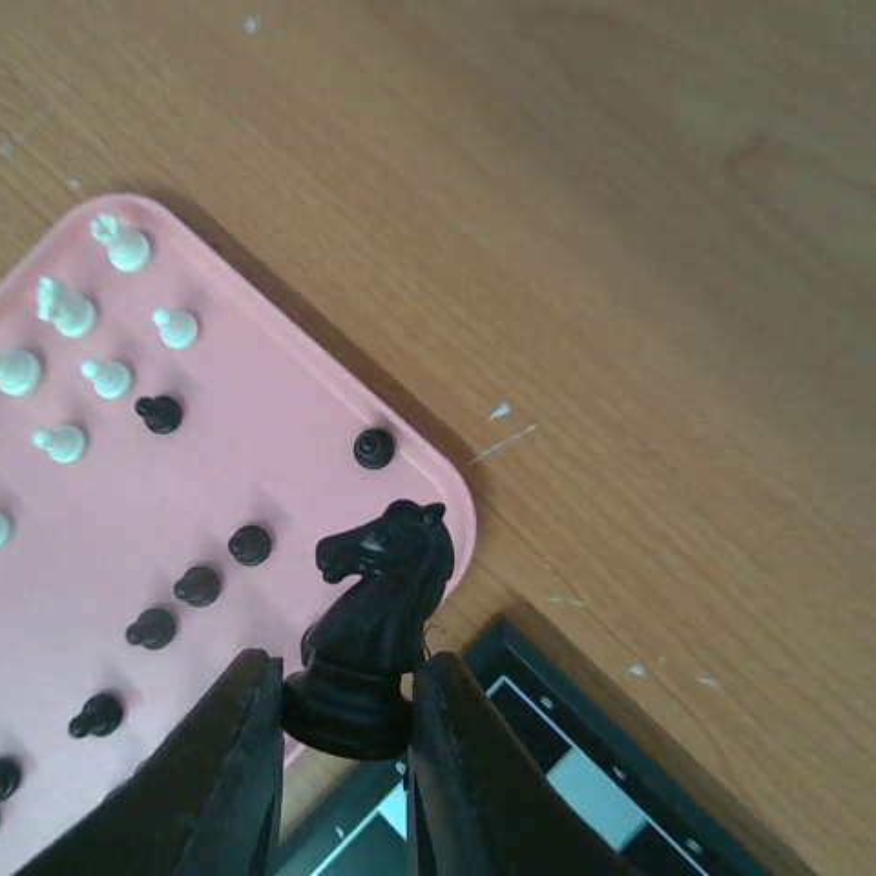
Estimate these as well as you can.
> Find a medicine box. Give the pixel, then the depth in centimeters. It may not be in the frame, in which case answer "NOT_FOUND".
NOT_FOUND
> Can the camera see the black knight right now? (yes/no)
yes
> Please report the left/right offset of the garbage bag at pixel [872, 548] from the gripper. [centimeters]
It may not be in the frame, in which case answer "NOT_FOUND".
NOT_FOUND
